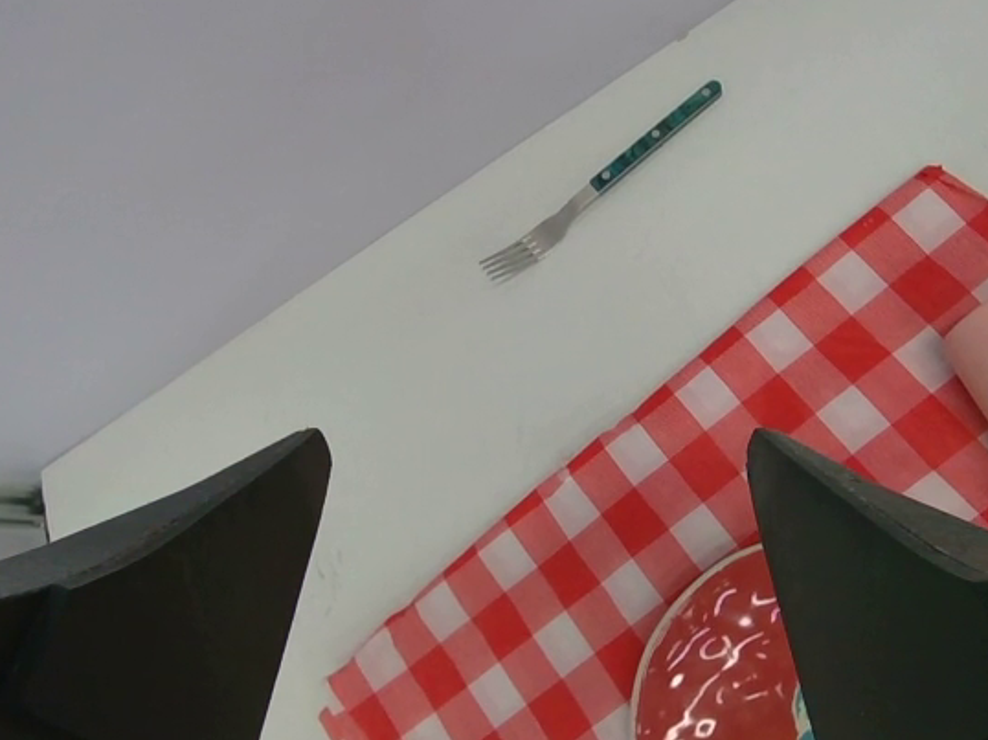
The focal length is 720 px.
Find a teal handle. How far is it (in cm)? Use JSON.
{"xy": [707, 94], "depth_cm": 51.8}
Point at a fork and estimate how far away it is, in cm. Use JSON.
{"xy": [515, 257], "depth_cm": 54.6}
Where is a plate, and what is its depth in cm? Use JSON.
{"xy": [718, 717], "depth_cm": 41.0}
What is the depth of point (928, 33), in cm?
47.7
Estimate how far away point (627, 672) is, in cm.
44.2
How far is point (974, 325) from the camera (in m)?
0.382
